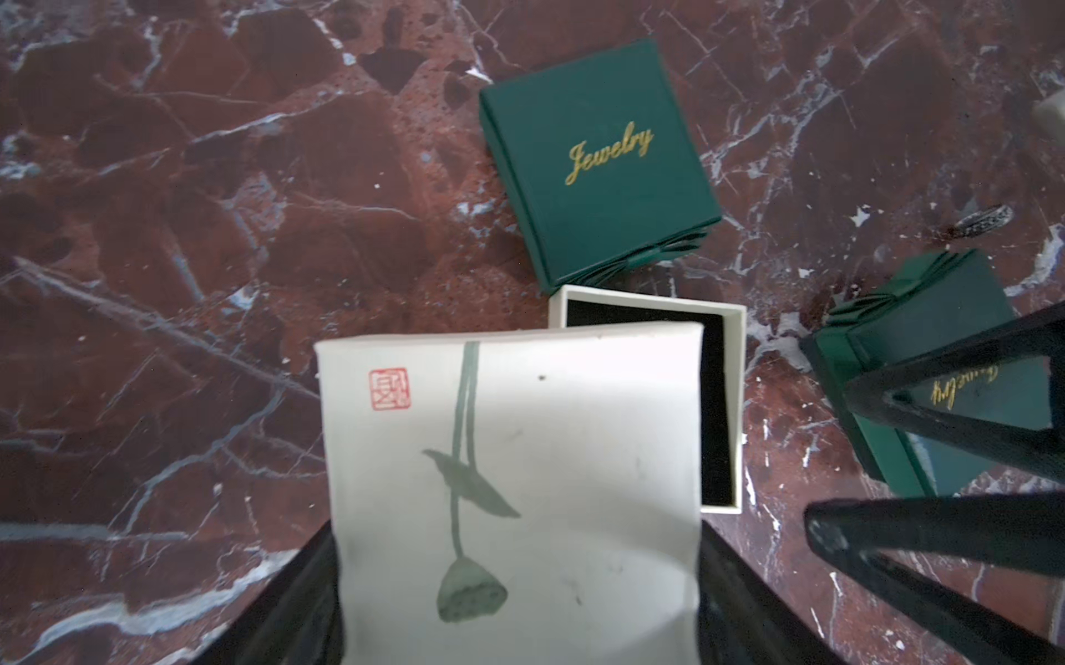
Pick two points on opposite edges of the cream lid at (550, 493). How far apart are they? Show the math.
Real size ≈ 8.4 cm
Edge pixels: (329, 493), (700, 493)
Size in the image = 700 − 329 = 371 px
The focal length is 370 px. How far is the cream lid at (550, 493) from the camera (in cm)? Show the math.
Distance = focal length × real size ÷ size in the image = 370 × 8.4 ÷ 371 = 8.4 cm
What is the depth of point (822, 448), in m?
0.203
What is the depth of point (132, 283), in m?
0.165
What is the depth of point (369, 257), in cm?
18.0
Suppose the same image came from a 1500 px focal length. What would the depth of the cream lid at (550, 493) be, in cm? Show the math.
Distance = focal length × real size ÷ size in the image = 1500 × 8.4 ÷ 371 = 34.0 cm
